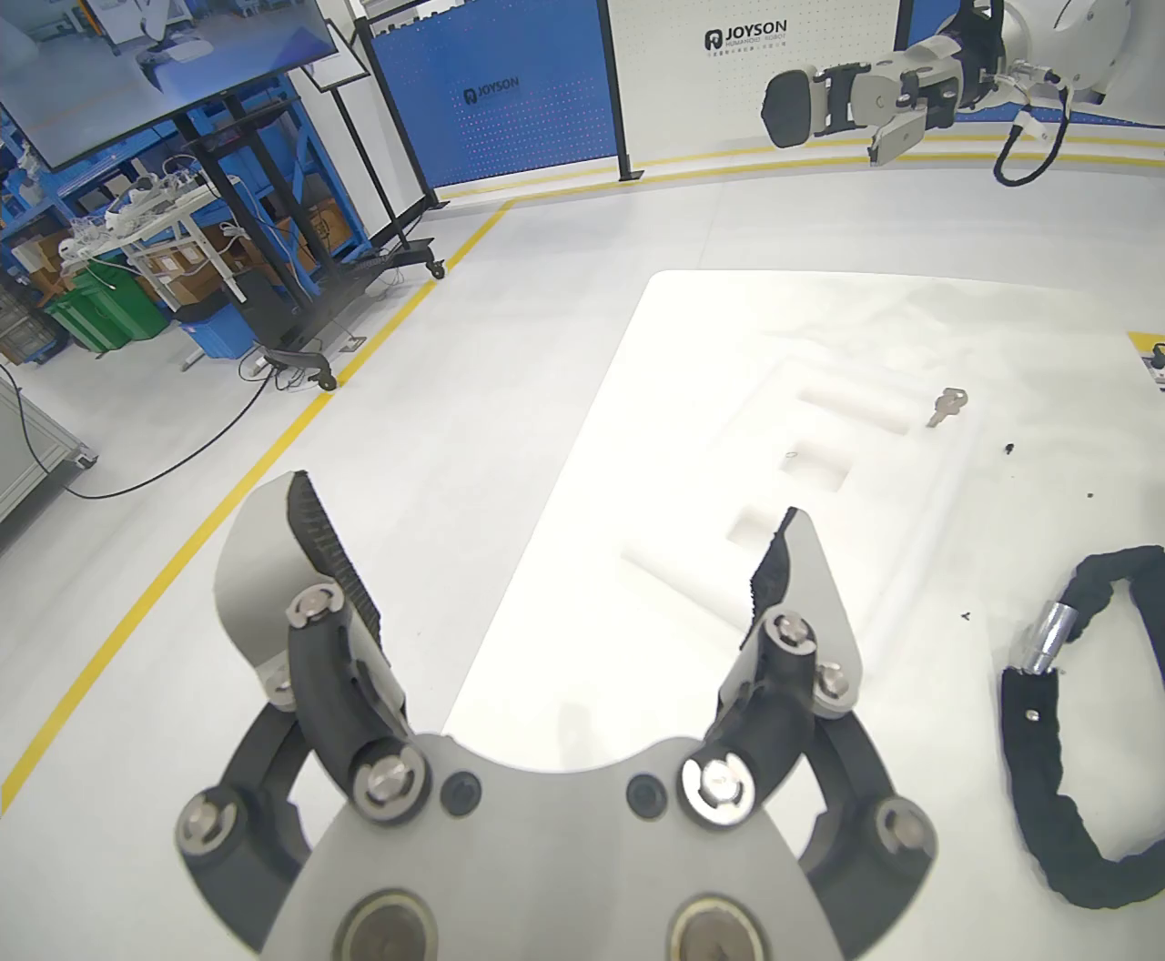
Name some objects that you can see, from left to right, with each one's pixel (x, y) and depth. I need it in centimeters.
- green plastic bin: [115, 290]; 270.9 cm
- blue plastic bin: [217, 325]; 225.5 cm
- cardboard box: [332, 228]; 261.9 cm
- black rolling stand: [341, 284]; 229.4 cm
- blue partition panel: [480, 88]; 265.3 cm
- white foam tray: [617, 627]; 34.8 cm

